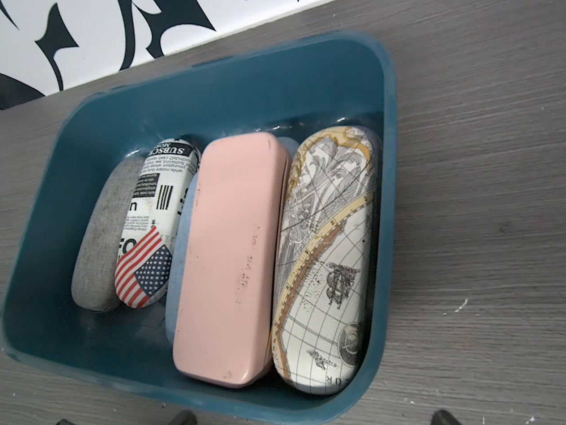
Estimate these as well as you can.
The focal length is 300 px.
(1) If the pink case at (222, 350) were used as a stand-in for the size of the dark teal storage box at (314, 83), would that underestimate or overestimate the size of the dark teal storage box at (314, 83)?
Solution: underestimate
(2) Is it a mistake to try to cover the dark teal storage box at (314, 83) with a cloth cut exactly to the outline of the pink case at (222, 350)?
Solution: yes
